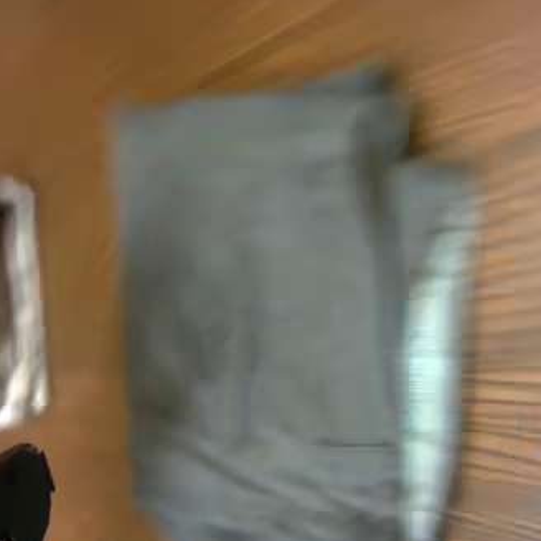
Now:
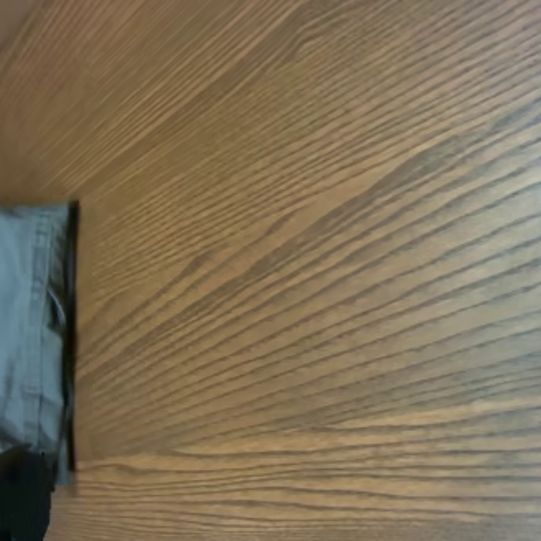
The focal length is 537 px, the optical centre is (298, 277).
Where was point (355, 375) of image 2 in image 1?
[512, 324]
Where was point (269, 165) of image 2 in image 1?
[444, 72]
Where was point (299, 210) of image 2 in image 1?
[475, 128]
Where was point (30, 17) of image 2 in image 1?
out of view
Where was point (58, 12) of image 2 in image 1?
out of view
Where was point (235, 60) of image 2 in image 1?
out of view
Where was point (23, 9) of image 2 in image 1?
out of view
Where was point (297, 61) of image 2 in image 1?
out of view
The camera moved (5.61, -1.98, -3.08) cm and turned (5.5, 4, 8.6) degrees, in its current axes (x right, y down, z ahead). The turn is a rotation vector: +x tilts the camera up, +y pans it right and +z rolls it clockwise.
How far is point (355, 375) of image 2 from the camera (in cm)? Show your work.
In image 1: (512, 324)
Lens distortion: small
Without the rotation = (512, 324) rotated by (-5.5, -4, -8.6) degrees = (480, 345)
Disparity in x = 480 - 355 = 125 px
Pixels from centre = 480 - 298 = 182 px
Depth = (focal length × move right - pixels from centre × move ahead) / disparity = (537 × 5.61 - 182 × (-3.08)) / 125 = (3012.57 - (-560.56)) / 125 = 3573.13 / 125 = 28.6 cm
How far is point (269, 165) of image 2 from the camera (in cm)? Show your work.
In image 1: (444, 72)
Lens distortion: small
Without the rotation = (444, 72) rotated by (-5.5, -4, -8.6) degrees = (374, 116)
Disparity in x = 374 - 269 = 105 px
Pixels from centre = 374 - 298 = 76 px
Depth = (focal length × move right - pixels from centre × move ahead) / disparity = (537 × 5.61 - 76 × (-3.08)) / 105 = (3012.57 - (-234.08)) / 105 = 3246.65 / 105 = 30.9 cm
